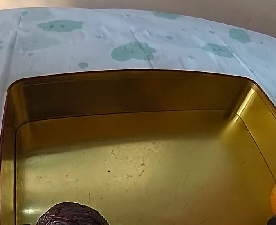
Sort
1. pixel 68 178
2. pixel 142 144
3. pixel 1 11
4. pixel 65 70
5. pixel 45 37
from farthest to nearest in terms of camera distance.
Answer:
1. pixel 1 11
2. pixel 45 37
3. pixel 65 70
4. pixel 142 144
5. pixel 68 178

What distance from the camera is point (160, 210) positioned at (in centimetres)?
17.5

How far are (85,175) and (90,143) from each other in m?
0.032

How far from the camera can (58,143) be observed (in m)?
0.198

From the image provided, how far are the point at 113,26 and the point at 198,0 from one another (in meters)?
0.300

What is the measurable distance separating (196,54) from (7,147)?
0.297 metres

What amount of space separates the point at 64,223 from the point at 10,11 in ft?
1.325

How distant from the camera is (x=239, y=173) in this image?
0.219 meters

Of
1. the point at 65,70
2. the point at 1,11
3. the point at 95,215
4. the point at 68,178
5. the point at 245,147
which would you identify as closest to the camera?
the point at 95,215

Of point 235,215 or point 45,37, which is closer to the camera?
point 235,215

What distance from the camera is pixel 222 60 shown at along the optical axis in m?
0.369

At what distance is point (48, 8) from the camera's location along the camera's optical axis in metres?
0.396

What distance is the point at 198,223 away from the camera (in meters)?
0.173

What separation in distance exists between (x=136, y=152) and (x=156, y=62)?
0.149 metres

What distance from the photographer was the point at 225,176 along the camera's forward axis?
212 mm

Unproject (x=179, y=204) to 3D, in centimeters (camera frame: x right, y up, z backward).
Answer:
(3.4, -6.7, -18.2)

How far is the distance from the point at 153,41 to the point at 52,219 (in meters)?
0.314

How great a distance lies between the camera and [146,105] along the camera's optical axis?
0.778 ft

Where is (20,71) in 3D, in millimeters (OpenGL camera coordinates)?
(-129, 50, -262)

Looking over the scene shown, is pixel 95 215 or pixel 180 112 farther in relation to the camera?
pixel 180 112

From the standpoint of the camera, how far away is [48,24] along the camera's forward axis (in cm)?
35.6

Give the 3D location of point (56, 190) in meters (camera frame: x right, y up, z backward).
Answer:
(-0.058, -0.056, -0.168)

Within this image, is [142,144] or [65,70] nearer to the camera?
[142,144]
